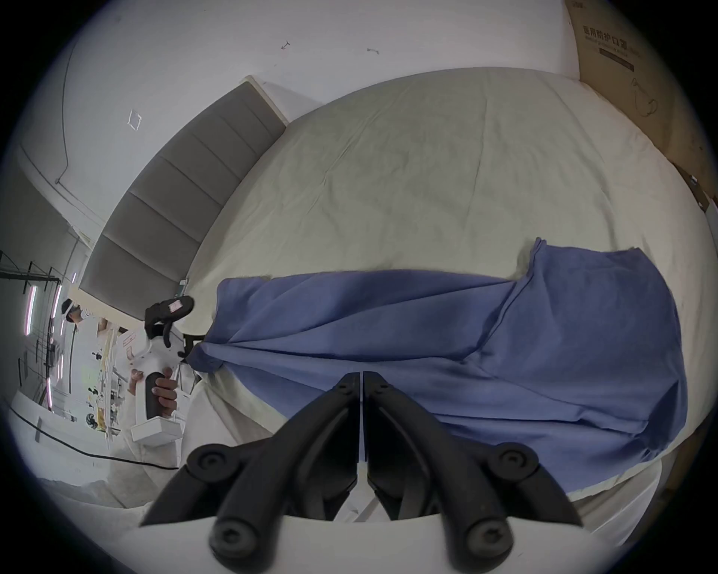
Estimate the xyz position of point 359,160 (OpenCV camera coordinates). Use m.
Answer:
(0.001, -0.240, 0.357)

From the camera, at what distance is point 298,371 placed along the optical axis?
0.218 metres

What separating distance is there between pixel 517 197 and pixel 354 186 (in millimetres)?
241

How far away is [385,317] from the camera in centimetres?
19.6

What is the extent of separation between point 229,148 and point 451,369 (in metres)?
0.990

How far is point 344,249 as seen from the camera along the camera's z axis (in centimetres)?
27.1

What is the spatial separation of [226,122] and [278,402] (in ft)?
3.302

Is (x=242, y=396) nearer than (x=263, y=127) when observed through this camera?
Yes

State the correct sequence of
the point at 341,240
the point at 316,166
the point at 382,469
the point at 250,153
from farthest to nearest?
the point at 250,153, the point at 316,166, the point at 341,240, the point at 382,469

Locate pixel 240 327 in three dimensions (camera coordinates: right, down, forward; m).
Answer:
(-0.182, 0.061, 0.292)

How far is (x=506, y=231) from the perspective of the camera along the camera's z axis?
0.186 m

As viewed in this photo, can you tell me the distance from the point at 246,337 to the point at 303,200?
264mm

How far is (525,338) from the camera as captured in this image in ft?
0.454

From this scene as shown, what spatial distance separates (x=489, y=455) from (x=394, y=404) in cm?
4.1

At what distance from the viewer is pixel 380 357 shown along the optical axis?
186 mm

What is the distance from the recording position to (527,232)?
0.571ft

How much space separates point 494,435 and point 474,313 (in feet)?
0.346

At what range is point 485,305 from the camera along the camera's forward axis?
0.538 ft

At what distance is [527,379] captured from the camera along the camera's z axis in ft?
0.409

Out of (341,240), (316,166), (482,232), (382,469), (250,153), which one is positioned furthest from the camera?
(250,153)

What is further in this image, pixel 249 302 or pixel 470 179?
pixel 249 302

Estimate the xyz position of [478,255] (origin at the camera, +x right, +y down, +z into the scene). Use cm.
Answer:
(12.1, -3.2, 19.1)
